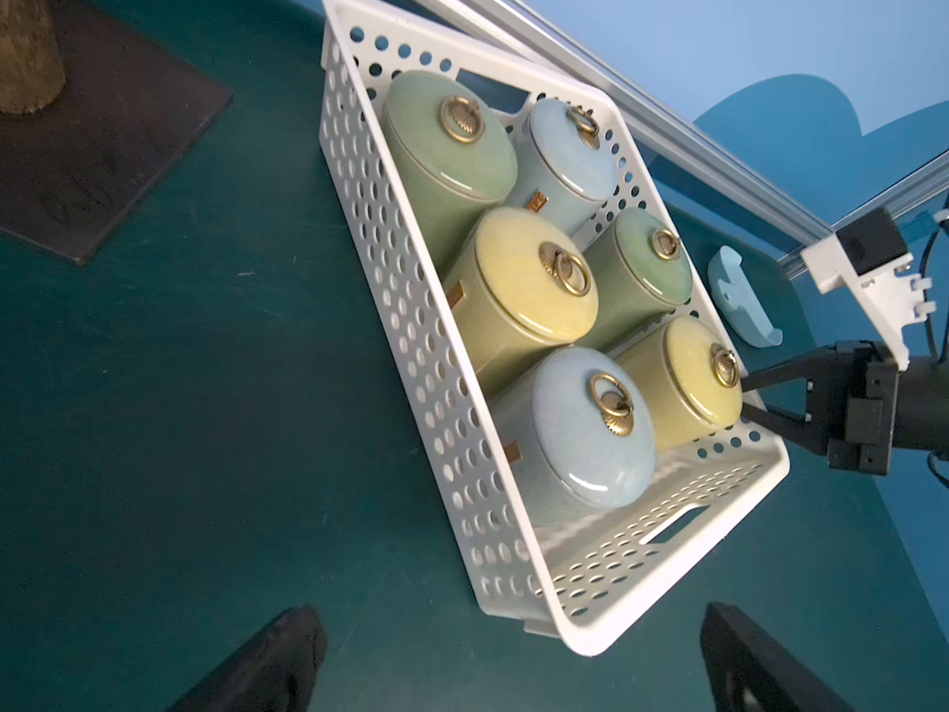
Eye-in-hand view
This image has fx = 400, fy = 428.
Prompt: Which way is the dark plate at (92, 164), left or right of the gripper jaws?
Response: Left, I think.

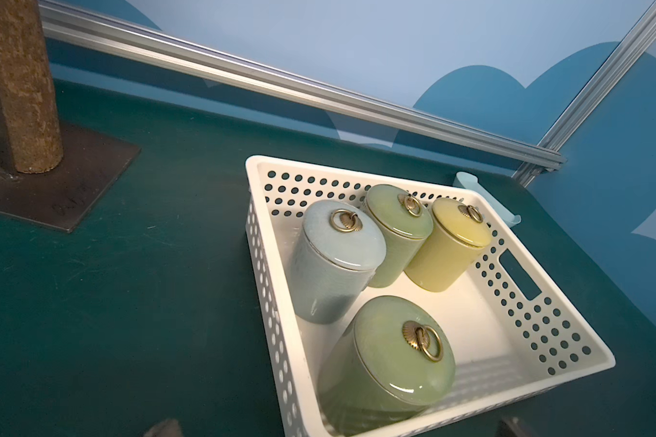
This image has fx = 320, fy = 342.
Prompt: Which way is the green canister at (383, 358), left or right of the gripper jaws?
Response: Right, I think.

